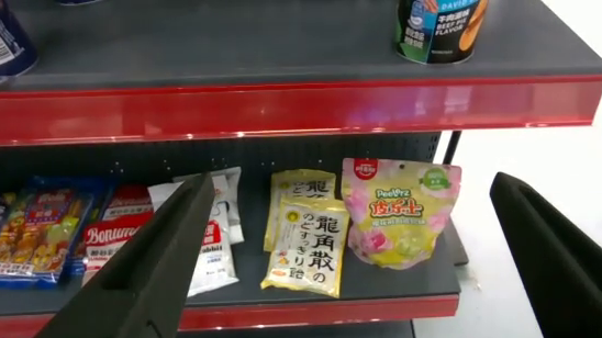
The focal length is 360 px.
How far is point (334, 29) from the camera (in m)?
0.336
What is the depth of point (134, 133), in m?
0.300
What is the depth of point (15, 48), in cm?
27.6
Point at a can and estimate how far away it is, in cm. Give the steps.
Pixel: (439, 23)
Opposite edges: (397, 31), (478, 31)
Size in pixels = 478 - 397 = 81 px
Actual size ~ 6.3 cm
Depth = focal length * actual size / size in pixels = 360 * 6.3 / 81 = 28.0 cm
